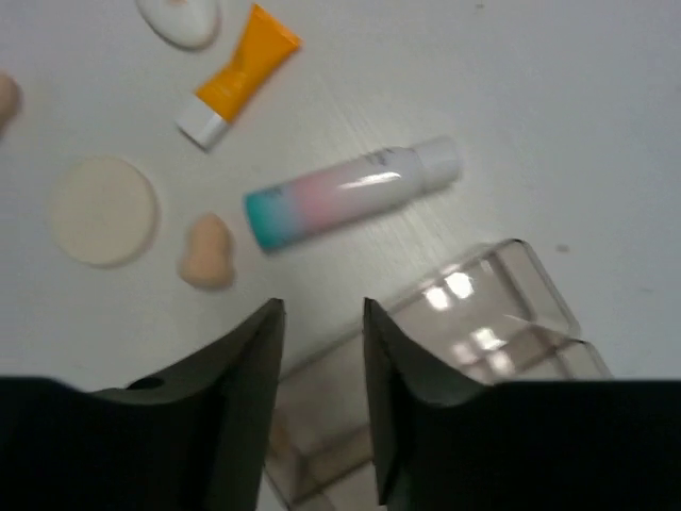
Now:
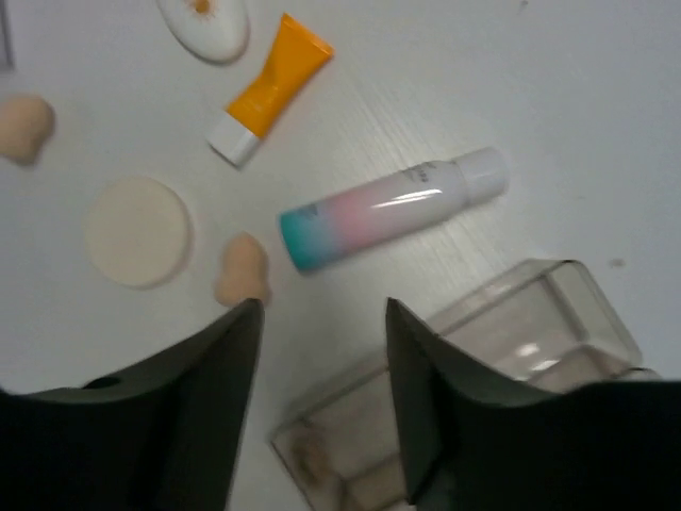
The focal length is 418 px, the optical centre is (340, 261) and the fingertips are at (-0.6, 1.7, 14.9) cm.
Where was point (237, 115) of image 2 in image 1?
[207, 99]
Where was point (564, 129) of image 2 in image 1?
[515, 121]
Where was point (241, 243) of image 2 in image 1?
[207, 223]
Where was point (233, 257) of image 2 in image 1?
[199, 237]
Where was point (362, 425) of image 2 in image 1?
[321, 402]
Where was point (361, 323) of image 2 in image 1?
[324, 303]
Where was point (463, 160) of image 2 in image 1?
[421, 147]
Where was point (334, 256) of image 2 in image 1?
[297, 236]
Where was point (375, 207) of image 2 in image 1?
[337, 190]
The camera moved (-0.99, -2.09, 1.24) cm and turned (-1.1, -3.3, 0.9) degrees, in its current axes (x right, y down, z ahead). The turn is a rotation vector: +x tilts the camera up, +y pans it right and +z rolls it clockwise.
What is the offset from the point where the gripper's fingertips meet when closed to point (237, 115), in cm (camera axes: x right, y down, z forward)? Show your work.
In image 1: (207, 99)
Lens distortion: small
With the camera's turn undone = (207, 99) rotated by (1.1, 3.3, -0.9) degrees = (230, 94)
Shift in y = 94 - 115 = -21 px
Pixels from centre = 94 - 261 = -167 px
Depth = (focal length * move down - pixels from centre * move ahead) / shift = (418 * (-2.09) - (-167) * 1.24) / (-21) = (-873.62 - (-207.08)) / (-21) = -666.54 / (-21) = 31.7 cm
Right of the camera = (x - centre x) * depth / focal length = (237 - 340) * 31.7 / 418 = -7.8 cm
Down from the camera = (y - centre y) * depth / focal length = (115 - 261) * 31.7 / 418 = -11.1 cm
Offset = (right, down, depth) - fingertips = (-7.8, -11.1, 31.7) - (-0.6, 1.7, 14.9) = (-7.2, -12.8, 16.8) cm
Between the fingers? no
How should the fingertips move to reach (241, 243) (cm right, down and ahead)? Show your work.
In image 1: (207, 223)
Lens distortion: small
With the camera's turn undone = (207, 223) rotated by (1.1, 3.3, -0.9) degrees = (232, 217)
Shift in y = 217 - 243 = -26 px
Pixels from centre = 217 - 261 = -44 px
Depth = (focal length * move down - pixels from centre * move ahead) / shift = (418 * (-2.09) - (-44) * 1.24) / (-26) = (-873.62 - (-54.56)) / (-26) = -819.06 / (-26) = 31.5 cm
Right of the camera = (x - centre x) * depth / focal length = (241 - 340) * 31.5 / 418 = -7.5 cm
Down from the camera = (y - centre y) * depth / focal length = (243 - 261) * 31.5 / 418 = -1.4 cm
Offset = (right, down, depth) - fingertips = (-7.5, -1.4, 31.5) - (-0.6, 1.7, 14.9) = (-6.9, -3.1, 16.6) cm
Between the fingers? no
